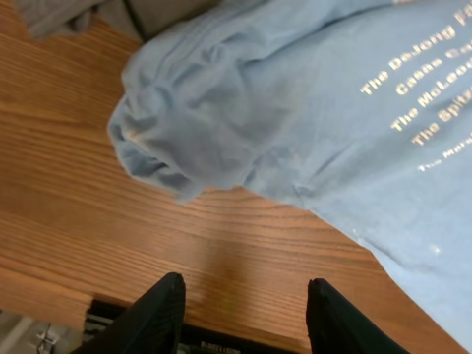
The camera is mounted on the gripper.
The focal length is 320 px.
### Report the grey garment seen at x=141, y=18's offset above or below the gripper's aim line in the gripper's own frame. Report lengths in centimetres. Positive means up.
7.4

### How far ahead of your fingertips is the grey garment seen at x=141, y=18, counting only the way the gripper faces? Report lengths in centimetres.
12.8

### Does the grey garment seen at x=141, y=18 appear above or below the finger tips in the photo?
above

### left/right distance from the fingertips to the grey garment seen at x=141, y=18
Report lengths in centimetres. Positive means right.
-5.9

